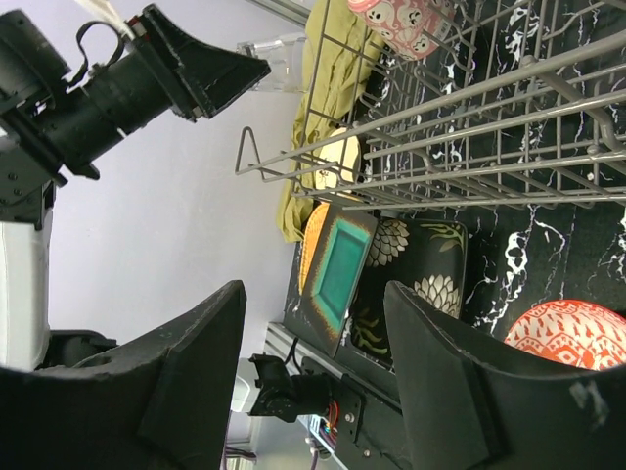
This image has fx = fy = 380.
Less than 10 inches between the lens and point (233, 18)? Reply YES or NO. NO.
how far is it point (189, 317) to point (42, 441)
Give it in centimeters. It's about 5.9 centimeters.
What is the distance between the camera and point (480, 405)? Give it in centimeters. Looks like 6.3 centimeters.
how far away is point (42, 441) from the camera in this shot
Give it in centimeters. About 4.6 centimeters.
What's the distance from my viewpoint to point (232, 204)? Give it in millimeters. I'd estimate 867 millimeters.
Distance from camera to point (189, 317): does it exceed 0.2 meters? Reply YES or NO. NO.
